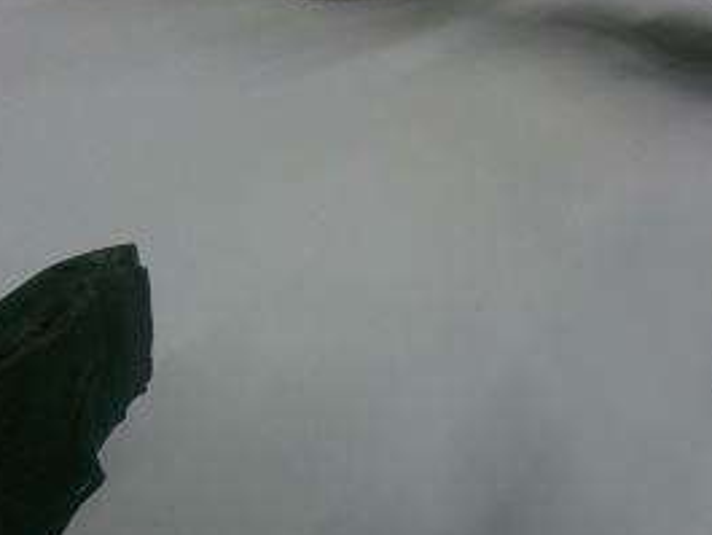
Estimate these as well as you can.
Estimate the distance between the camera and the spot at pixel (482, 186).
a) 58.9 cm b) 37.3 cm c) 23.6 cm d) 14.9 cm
c
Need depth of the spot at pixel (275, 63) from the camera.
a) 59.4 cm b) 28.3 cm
b
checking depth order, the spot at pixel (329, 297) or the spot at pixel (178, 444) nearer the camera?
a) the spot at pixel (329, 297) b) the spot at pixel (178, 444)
b
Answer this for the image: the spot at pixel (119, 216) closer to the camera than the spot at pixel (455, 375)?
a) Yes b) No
b
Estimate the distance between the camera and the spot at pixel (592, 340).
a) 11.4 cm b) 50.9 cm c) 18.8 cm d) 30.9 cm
c
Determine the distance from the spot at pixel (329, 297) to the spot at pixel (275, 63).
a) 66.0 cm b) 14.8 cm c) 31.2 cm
b
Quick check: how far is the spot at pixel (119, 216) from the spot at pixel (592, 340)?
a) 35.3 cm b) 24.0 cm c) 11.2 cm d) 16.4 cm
d
